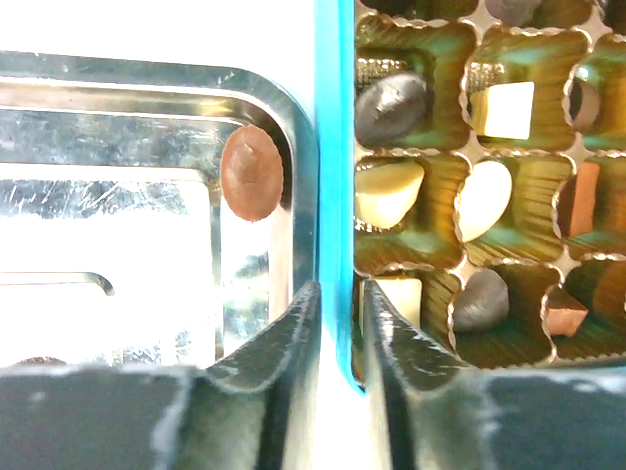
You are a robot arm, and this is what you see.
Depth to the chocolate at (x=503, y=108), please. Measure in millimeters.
164
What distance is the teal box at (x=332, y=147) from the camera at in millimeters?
142
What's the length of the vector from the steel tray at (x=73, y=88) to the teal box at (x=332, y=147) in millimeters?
103
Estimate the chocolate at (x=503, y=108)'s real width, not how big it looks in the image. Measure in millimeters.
22
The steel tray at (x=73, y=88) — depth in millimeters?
158
